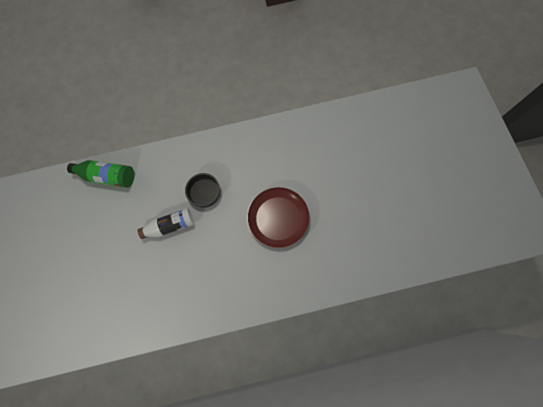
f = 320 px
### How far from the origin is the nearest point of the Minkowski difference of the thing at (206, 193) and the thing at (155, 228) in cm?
Approximately 1.5 cm

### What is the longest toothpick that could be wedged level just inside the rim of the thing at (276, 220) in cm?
Approximately 16.3 cm

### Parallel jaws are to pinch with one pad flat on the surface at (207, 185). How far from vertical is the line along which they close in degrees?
Approximately 0 deg

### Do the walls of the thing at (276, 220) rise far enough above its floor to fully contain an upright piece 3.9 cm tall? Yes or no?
No

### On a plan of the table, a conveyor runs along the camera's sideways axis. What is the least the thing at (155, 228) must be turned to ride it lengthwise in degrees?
Approximately 19 deg

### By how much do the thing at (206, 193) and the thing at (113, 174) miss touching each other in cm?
Approximately 16.7 cm

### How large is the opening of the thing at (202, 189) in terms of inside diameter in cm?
Approximately 8.6 cm

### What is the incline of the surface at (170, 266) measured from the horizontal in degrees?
Approximately 0 deg

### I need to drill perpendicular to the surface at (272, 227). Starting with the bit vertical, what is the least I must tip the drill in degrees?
Approximately 0 deg

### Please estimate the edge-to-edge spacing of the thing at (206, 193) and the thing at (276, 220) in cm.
Approximately 8.9 cm

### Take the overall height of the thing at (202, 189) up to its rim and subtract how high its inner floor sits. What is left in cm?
Approximately 2.7 cm

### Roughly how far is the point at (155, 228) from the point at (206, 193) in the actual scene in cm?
Approximately 16.4 cm

